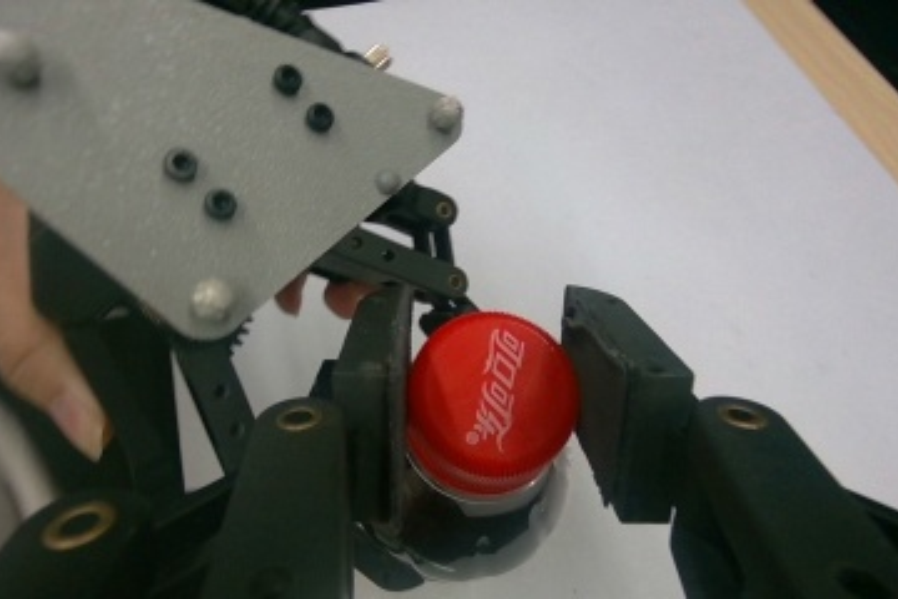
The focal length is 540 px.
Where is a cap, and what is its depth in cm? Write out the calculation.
Location: (490, 398)
Opposite edges: (436, 489), (536, 325)
Apparent span = sqrt((536 - 436)^2 + (489 - 325)^2) = 192 px
Physical span ≈ 3.2 cm
Depth = focal length * physical span / apparent span = 540 * 3.2 / 192 = 9.0 cm
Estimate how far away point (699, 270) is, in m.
0.337
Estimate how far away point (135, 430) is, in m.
0.118
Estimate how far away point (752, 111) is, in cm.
40.7
